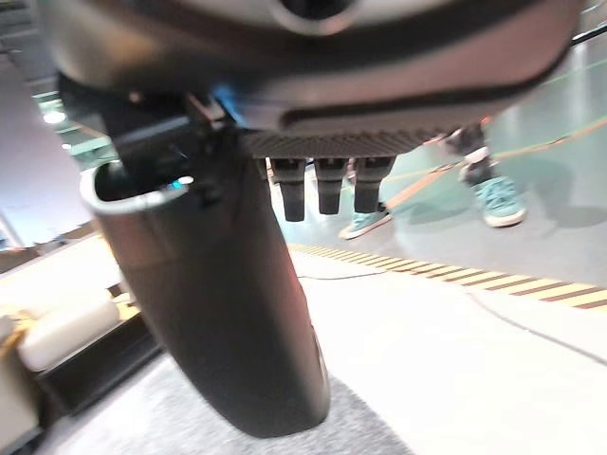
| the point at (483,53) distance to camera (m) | 0.04 |
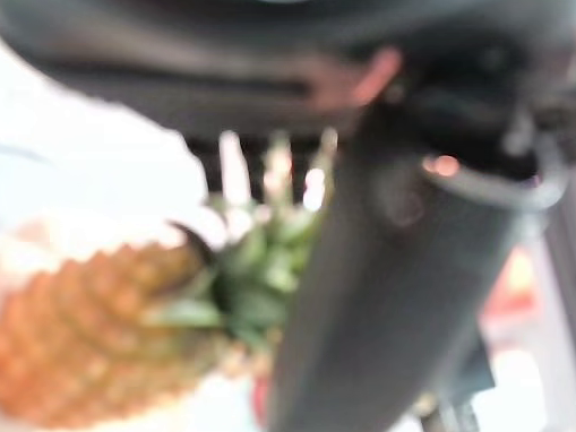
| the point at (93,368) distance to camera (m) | 0.13 |
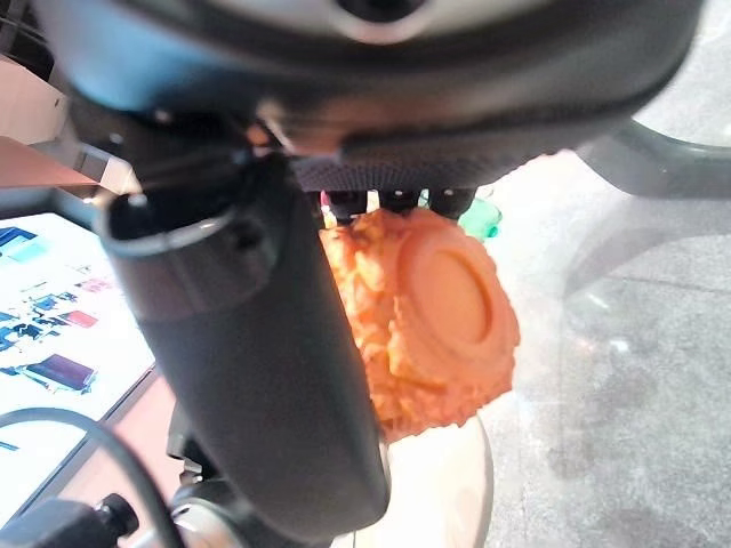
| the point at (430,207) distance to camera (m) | 0.12 |
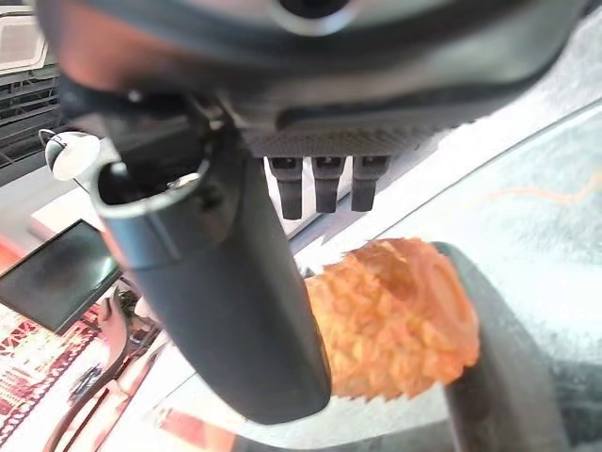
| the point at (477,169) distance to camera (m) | 0.23 |
